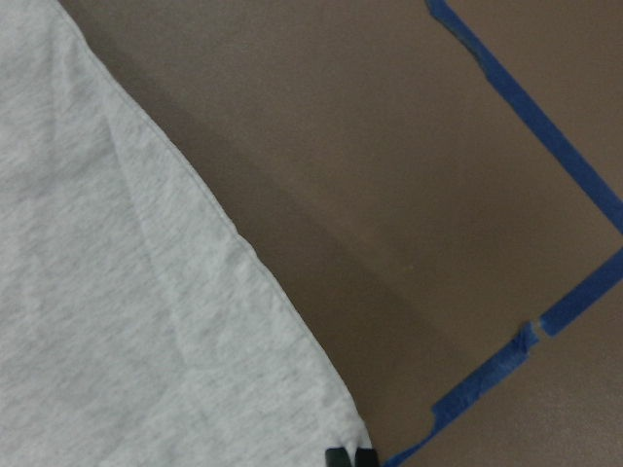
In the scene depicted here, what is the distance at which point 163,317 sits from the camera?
0.645ft

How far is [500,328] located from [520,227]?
1.83 inches

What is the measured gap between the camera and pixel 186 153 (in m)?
0.21

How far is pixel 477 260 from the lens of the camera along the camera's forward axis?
203 mm

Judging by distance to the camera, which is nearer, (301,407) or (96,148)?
(301,407)

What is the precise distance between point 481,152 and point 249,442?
160mm

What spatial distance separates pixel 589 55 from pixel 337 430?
20.5 cm

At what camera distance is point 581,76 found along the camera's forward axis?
0.697ft

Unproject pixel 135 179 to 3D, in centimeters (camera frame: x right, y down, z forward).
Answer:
(-8.0, -2.4, 20.3)

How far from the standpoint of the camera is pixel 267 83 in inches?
8.43

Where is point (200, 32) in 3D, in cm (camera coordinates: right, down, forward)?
(-5.4, -9.6, 21.7)

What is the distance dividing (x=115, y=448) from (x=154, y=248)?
3.38 inches

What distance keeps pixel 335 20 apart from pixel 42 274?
0.18 metres

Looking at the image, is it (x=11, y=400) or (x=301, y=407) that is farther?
(x=11, y=400)

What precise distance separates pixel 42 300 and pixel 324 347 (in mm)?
126

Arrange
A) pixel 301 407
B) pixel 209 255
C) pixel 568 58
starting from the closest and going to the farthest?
1. pixel 301 407
2. pixel 209 255
3. pixel 568 58

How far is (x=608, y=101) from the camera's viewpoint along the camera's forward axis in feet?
0.69

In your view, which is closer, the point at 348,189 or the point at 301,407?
the point at 301,407

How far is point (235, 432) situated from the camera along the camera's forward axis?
0.17 metres

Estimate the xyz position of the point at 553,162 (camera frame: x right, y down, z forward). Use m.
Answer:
(0.111, -0.032, 0.208)

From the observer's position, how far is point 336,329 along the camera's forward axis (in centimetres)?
20.0

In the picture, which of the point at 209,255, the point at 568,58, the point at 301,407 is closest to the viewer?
the point at 301,407

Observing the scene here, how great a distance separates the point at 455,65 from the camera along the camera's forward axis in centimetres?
21.4
